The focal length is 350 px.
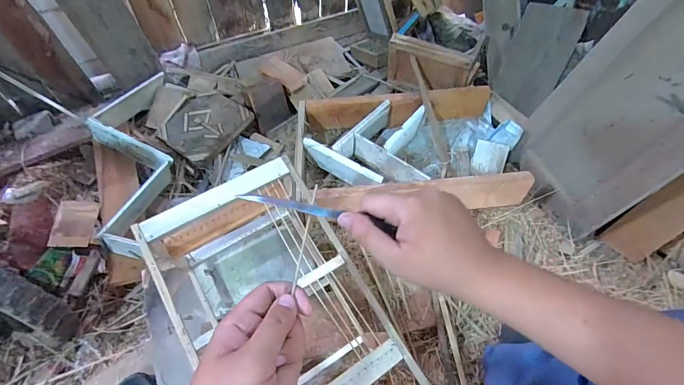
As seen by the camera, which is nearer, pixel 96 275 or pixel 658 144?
pixel 658 144

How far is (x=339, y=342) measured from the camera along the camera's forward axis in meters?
0.62

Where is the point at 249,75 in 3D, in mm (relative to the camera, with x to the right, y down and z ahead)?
(-341, -429, 1282)

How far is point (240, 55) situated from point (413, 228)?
4.049 feet

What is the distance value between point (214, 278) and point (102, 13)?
935mm

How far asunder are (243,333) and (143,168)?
3.216 feet

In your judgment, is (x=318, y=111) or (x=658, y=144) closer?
(x=658, y=144)

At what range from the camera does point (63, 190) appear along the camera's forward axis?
101.1 centimetres

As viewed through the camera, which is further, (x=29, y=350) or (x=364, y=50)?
(x=364, y=50)

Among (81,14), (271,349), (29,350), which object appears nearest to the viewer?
(271,349)

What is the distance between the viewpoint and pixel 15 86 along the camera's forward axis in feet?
3.57

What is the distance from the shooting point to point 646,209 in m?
0.81

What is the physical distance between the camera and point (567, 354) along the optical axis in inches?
10.29

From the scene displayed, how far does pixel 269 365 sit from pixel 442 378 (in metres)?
0.61

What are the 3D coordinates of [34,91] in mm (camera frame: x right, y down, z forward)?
(-975, -322, 1105)

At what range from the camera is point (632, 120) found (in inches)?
29.37

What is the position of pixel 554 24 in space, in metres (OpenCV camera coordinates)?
(0.603, -0.476, 0.987)

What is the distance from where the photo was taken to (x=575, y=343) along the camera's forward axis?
0.844ft

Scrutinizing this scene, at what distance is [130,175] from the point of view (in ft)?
3.42

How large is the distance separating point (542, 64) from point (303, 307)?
1.10 m

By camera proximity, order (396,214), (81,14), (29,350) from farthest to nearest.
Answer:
(81,14) → (29,350) → (396,214)

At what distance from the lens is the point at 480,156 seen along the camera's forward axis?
1006 millimetres

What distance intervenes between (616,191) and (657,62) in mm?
275
